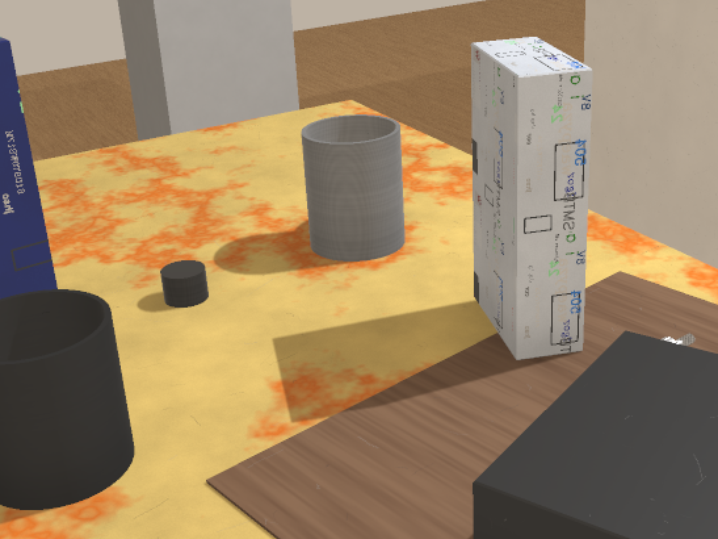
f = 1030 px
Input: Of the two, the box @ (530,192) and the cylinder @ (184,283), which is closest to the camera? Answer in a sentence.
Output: Checking the box @ (530,192) against the cylinder @ (184,283), the one with less depth is the box.
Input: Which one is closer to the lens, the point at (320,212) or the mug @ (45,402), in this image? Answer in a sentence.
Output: Of the two, the point at (320,212) and the mug @ (45,402), the one nearest the camera is the mug @ (45,402).
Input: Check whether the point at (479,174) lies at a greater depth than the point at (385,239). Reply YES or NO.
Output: NO
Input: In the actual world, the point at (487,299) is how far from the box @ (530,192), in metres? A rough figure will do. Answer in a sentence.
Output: distance from the point at (487,299) to the box @ (530,192) is roughly 0.11 m
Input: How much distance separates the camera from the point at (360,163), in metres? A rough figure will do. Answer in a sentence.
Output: From the viewpoint of this photo, the point at (360,163) is 0.71 m away.
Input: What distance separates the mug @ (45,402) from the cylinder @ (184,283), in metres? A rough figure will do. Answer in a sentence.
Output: A string stretched from the mug @ (45,402) to the cylinder @ (184,283) would measure 0.22 m.
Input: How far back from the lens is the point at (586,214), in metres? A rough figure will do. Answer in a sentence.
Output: The point at (586,214) appears at a camera distance of 0.56 m.
